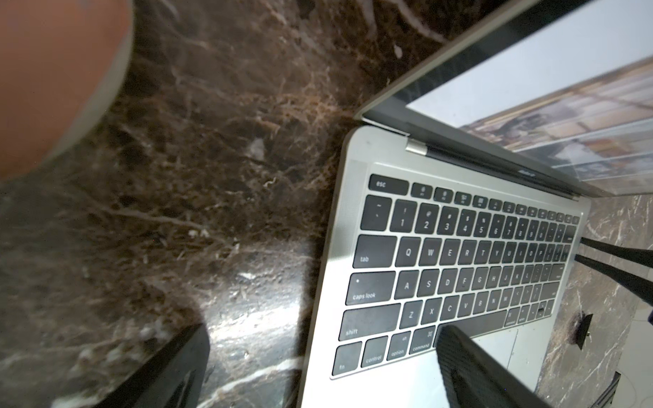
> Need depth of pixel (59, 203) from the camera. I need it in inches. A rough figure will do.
3 inches.
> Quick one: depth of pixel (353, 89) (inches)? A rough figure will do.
4 inches.
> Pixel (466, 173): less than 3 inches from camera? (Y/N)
N.
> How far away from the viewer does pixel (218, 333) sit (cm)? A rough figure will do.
10 centimeters.
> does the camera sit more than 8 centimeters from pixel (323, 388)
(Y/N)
Y.
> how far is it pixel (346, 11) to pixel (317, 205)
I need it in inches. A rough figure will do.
3 inches.
